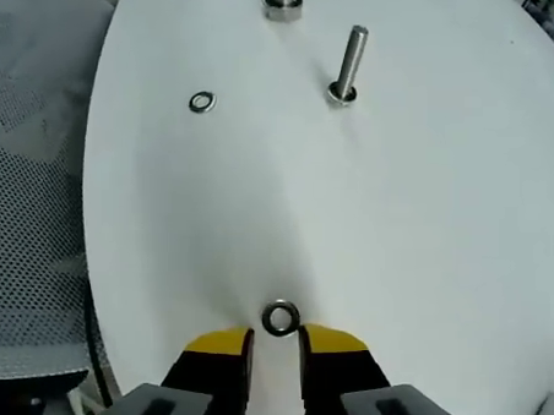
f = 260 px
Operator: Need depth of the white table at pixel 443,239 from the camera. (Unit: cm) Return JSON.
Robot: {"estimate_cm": 14}
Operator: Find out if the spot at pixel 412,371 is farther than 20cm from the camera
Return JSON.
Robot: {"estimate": false}
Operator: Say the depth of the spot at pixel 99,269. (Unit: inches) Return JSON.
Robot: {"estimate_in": 5}
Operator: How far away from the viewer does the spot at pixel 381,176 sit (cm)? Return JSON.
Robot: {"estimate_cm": 15}
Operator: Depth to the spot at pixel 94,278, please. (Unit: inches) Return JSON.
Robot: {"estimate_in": 5}
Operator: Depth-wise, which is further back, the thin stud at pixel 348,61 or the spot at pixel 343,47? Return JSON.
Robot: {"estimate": "spot at pixel 343,47"}
